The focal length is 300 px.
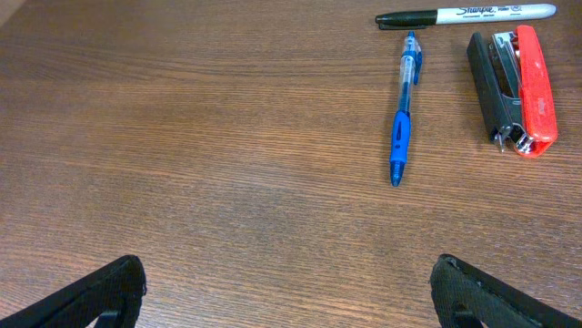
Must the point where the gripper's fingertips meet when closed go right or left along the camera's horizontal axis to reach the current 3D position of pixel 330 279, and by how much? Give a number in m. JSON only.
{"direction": "right", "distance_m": 0.024}

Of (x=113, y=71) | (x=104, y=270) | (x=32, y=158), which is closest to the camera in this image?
(x=104, y=270)

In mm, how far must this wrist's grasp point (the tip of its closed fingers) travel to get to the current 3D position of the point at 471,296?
51

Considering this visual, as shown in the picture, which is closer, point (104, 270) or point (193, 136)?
point (104, 270)

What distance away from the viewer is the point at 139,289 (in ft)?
0.30

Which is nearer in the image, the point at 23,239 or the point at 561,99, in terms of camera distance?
the point at 561,99

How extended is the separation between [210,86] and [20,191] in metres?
0.19

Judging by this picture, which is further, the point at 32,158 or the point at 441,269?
the point at 32,158

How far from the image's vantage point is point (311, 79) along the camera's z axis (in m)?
0.26

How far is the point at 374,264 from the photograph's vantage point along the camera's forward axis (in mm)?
177

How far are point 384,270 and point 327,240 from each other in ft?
0.12

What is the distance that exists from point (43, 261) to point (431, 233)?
0.28 meters

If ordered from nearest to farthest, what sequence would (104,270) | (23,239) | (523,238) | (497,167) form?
(104,270), (523,238), (497,167), (23,239)

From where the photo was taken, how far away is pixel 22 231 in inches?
9.41

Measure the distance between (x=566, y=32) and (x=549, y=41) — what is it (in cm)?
1.5

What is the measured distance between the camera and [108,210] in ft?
0.76

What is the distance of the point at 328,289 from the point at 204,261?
85 millimetres

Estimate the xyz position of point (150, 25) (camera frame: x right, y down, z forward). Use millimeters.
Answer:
(-168, -164, 346)

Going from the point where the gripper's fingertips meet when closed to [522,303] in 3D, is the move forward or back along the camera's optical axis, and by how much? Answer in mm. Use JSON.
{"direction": "back", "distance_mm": 33}

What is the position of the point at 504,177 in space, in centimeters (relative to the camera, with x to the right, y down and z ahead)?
(13.5, 0.8, 18.6)

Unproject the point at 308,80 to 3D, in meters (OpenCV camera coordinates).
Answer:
(0.014, -0.073, 0.257)

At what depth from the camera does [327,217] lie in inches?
7.72

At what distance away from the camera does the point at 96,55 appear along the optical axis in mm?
340

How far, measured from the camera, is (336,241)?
18.8 centimetres

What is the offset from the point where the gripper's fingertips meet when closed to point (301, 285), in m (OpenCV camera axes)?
(0.007, 0.040, 0.084)

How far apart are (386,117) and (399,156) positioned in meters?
0.04

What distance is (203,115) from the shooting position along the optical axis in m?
0.26
